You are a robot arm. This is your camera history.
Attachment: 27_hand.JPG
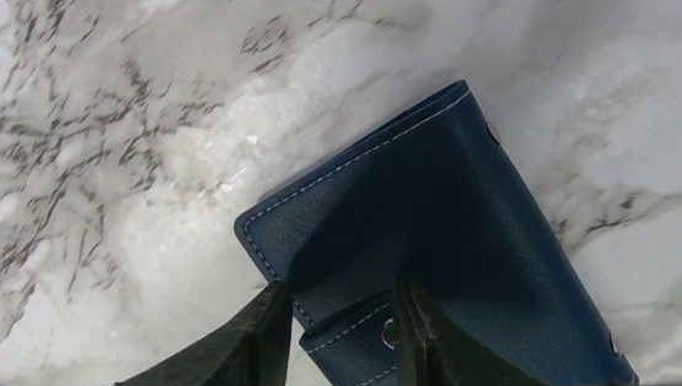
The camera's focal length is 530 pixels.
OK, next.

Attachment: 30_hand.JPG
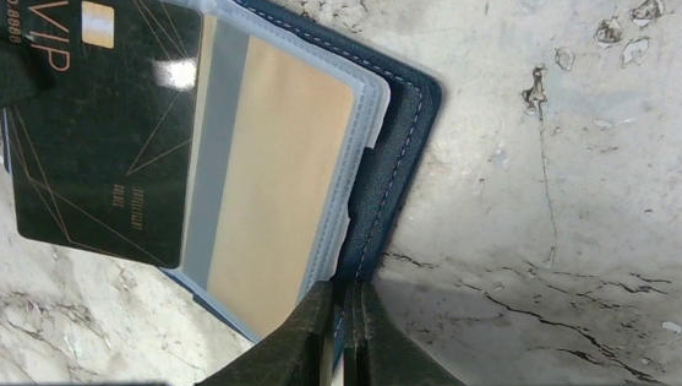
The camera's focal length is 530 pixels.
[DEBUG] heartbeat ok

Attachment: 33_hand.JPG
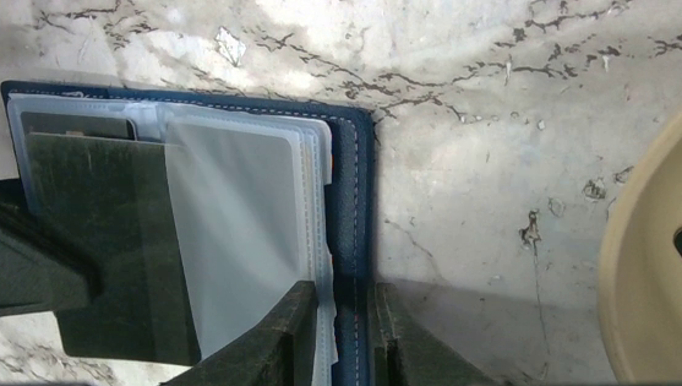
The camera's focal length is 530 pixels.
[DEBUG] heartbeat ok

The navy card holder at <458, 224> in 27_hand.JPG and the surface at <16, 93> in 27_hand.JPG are 13.4 centimetres apart.
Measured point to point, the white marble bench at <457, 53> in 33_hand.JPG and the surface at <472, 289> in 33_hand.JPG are 5.9 centimetres apart.
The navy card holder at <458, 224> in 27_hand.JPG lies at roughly 13.9 centimetres from the camera.
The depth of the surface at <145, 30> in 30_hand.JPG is 15.1 centimetres.
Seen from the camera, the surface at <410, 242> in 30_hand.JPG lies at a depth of 13.8 centimetres.
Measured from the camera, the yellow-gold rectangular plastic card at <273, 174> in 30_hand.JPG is 14.3 centimetres away.
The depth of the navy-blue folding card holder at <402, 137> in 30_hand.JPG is 12.6 centimetres.
